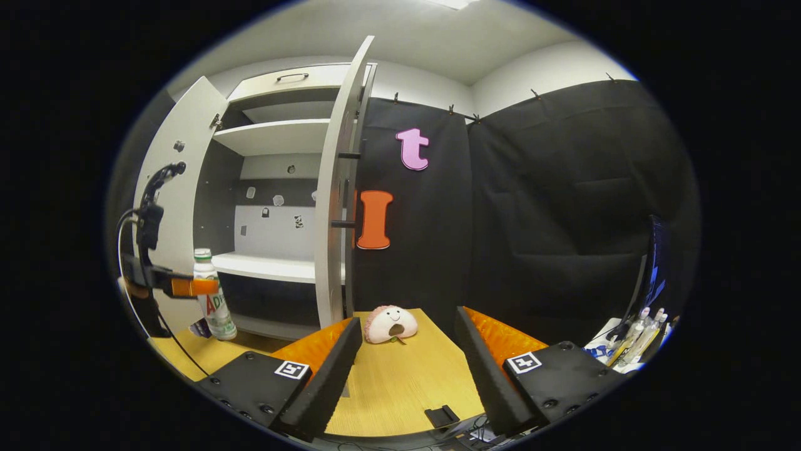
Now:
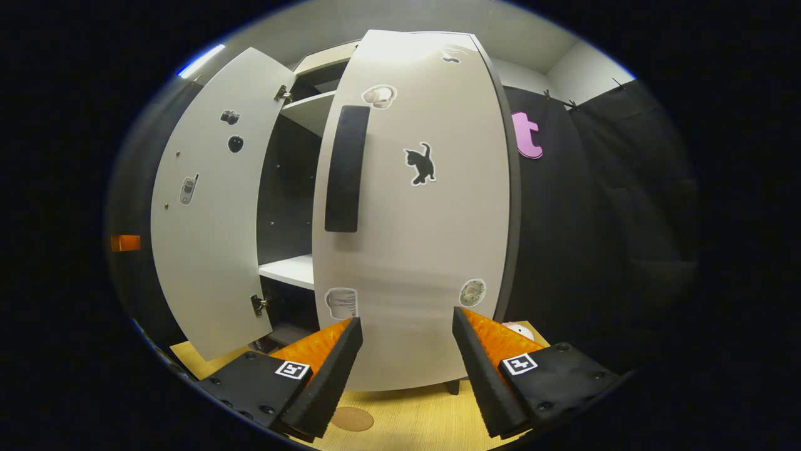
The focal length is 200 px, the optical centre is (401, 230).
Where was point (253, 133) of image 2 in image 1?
[193, 157]
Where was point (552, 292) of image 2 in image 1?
[438, 282]
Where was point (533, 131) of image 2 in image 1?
[422, 146]
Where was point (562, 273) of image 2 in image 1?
[445, 265]
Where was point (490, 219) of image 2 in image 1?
hidden
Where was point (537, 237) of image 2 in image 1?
[416, 236]
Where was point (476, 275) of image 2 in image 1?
hidden
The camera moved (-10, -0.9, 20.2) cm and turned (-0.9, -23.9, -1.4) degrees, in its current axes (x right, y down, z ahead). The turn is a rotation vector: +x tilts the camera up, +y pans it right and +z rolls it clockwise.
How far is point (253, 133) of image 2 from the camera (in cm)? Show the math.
Match in image 1: (193, 157)
Lens distortion: too large to triangulate
Depth ~ 31.8 cm
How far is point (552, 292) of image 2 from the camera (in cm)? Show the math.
Match in image 1: (438, 282)
Lens distortion: too large to triangulate
Depth ~ 70.9 cm
